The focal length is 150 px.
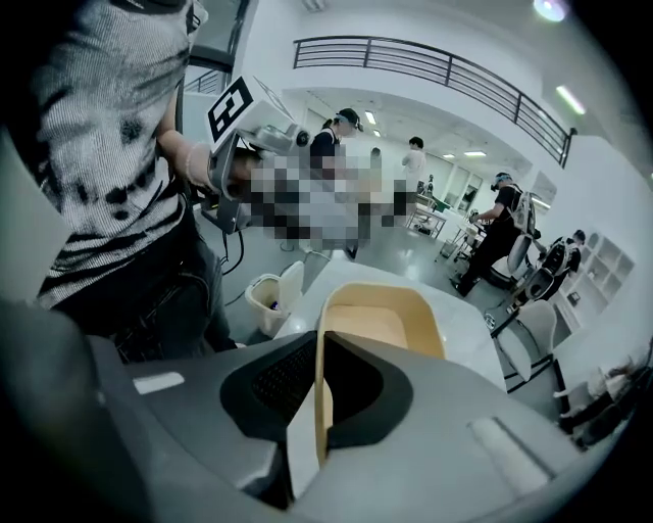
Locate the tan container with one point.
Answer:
[383,322]

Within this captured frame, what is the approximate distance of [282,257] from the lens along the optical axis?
1636 millimetres

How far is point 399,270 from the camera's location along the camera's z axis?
175.3 centimetres

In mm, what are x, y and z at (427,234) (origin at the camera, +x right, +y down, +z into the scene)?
(2163, -473, 2882)

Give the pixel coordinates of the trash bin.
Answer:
(267, 305)

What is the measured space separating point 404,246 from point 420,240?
0.617 m

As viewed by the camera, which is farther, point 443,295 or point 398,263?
point 398,263

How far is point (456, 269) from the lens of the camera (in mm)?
1961

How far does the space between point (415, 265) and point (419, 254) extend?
1.173ft

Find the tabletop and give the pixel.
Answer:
(464,340)

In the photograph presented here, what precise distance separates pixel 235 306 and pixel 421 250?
8.583ft

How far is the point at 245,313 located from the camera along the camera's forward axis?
1073mm

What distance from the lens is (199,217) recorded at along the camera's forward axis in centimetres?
205.2

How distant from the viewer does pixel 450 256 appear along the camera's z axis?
2239 millimetres

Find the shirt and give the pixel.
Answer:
(113, 154)

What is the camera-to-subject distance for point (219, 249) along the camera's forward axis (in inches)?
60.95

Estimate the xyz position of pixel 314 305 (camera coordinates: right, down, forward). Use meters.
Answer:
(-0.026, 0.129, 0.392)

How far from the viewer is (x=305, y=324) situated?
34.7 cm

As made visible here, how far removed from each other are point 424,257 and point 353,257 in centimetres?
123.5
